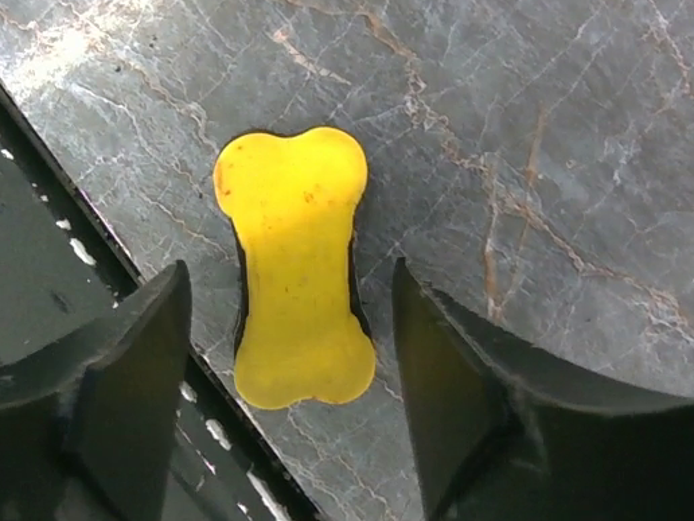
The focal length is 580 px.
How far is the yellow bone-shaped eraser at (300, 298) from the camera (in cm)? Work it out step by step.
Actual size ≈ 6.8 cm
Opposite edges: (287, 136), (309, 399)
Size in the image = √((309 - 287)² + (399 - 136)²) = 264 px
Distance = focal length · actual size / size in the image = 580 · 6.8 / 264 = 14.9 cm
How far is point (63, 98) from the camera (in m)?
0.154
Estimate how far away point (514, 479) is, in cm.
7.1
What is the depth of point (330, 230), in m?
0.143
